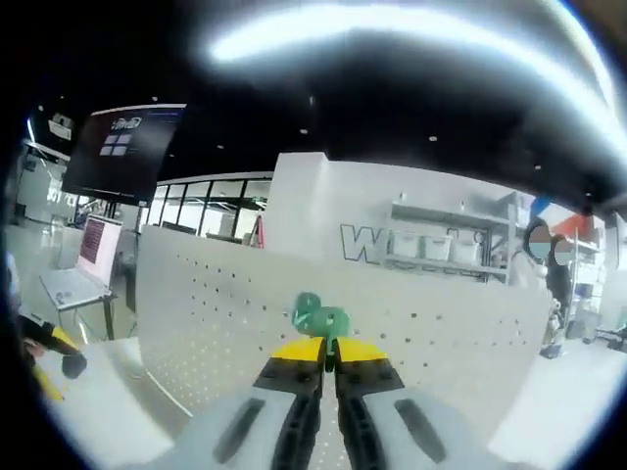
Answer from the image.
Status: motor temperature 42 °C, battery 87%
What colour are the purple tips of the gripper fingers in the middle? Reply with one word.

Yellow

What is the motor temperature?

It is 42 °C.

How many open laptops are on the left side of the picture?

There is one open laptop on the left.

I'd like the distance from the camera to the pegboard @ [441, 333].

Maybe 0.16 metres.

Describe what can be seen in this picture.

A wide-angle view of a bright workspace shows a gripper in front of a pale board with holes, with shelves behind it and a screen hanging from above.

